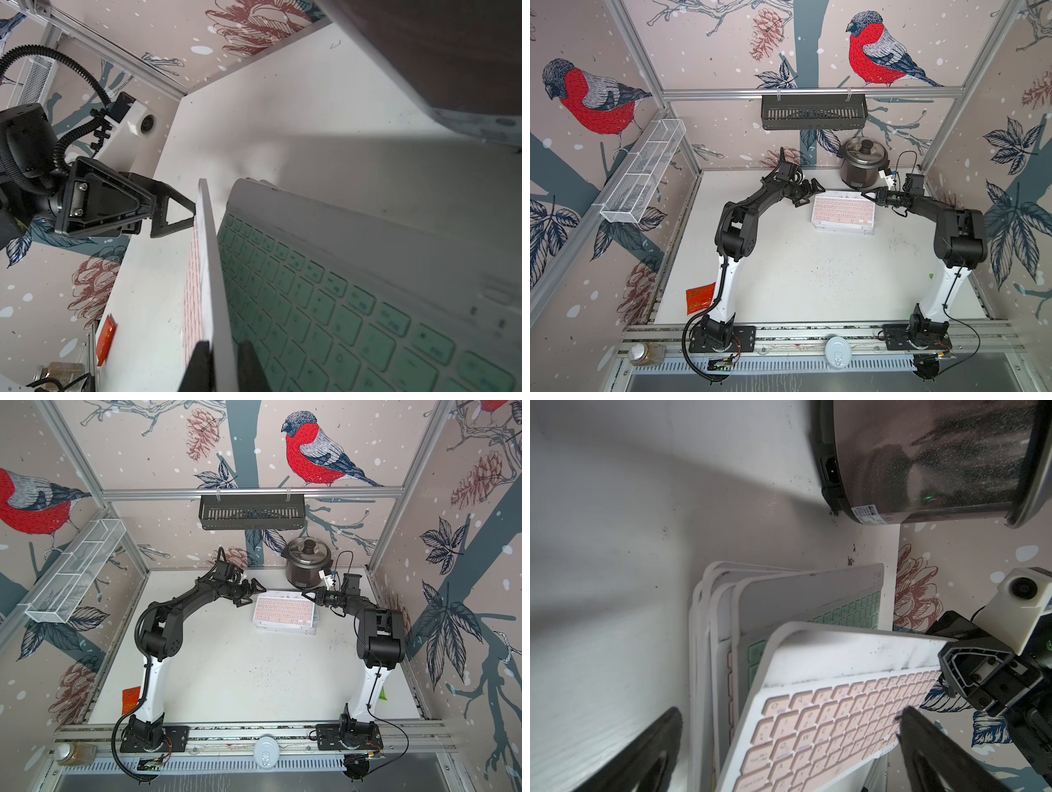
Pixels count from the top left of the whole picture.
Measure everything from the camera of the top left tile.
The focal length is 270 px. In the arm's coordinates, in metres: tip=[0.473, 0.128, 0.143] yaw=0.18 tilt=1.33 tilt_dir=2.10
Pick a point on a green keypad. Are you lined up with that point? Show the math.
Green keypad: at (341, 337)
Where the gripper would land if lowered vertically: (348, 376)
Error right in the image ≈ 0.002 m
Error up in the image ≈ 0.015 m
Image right, in the arm's axes = (cos(yaw), sin(yaw)) = (cos(0.18), sin(0.18)) = (0.984, 0.179)
Image up, in the arm's axes = (-sin(yaw), cos(yaw)) = (-0.179, 0.984)
Move = error right * image right + error up * image up = 0.002 * (0.984, 0.179) + 0.015 * (-0.179, 0.984) = (-0.001, 0.015) m
New position = tip + move = (0.473, 0.128) + (-0.001, 0.015) = (0.472, 0.143) m
Length of the move = sqrt((-0.001)^2 + 0.015^2) = 0.015 m
Lined up (within 0.02 m)? 0.015 < 0.02, so yes
